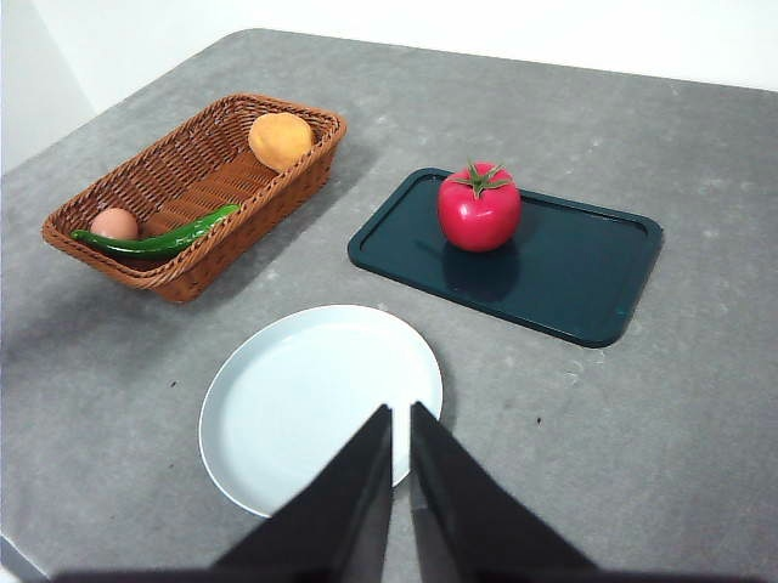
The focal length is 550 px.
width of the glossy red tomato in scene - 0.07 m.
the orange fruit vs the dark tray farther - The orange fruit.
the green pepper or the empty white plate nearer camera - The empty white plate.
